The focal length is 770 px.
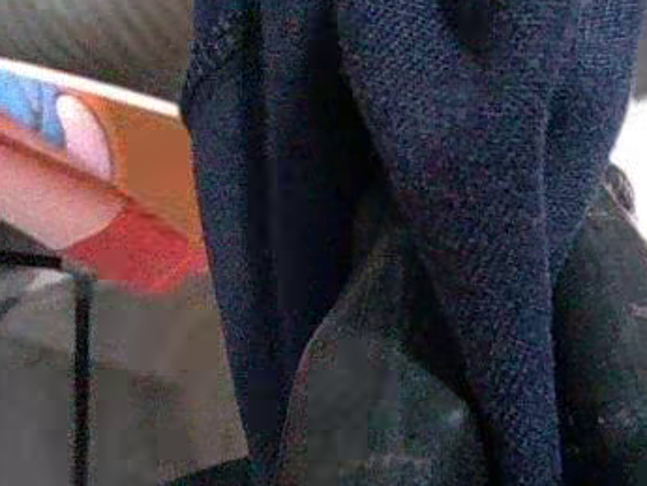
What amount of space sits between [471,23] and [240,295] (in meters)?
0.061

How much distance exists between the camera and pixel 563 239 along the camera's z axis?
63mm

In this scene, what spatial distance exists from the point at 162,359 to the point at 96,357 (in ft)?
0.301

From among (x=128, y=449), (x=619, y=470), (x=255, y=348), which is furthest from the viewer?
(x=128, y=449)

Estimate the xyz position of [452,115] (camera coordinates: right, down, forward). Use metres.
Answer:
(0.010, -0.010, 0.057)

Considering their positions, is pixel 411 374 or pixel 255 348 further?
pixel 255 348

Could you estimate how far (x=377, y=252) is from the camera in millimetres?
71

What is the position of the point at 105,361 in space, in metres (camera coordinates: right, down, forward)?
(-0.252, 0.136, 0.962)

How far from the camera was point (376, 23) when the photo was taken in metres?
0.061

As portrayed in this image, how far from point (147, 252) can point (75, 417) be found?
518mm

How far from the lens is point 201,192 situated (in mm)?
112

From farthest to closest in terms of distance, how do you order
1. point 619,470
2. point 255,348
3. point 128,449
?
1. point 128,449
2. point 255,348
3. point 619,470

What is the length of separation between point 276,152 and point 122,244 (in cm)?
41.1

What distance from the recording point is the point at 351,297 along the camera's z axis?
0.067 metres

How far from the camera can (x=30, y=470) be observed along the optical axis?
37.54 inches

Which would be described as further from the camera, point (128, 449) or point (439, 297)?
point (128, 449)

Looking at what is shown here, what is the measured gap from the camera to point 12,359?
99.6cm

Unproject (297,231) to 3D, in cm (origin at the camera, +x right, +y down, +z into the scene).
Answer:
(-0.3, -0.2, 9.6)

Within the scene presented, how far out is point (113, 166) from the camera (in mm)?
422

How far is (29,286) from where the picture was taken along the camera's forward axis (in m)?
1.011

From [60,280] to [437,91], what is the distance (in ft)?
3.252

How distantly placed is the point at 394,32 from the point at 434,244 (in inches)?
0.69
